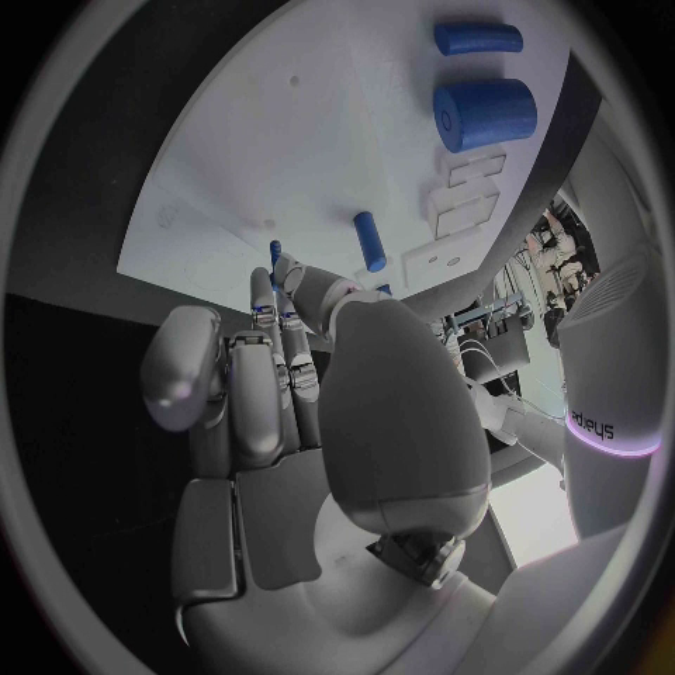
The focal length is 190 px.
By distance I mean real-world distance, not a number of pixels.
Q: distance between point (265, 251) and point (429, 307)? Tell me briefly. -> Roughly 476 millimeters in a straight line.
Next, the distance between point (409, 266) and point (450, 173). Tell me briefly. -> Just about 137 millimeters.
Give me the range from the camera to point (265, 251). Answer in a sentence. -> I'd estimate 152 millimeters.
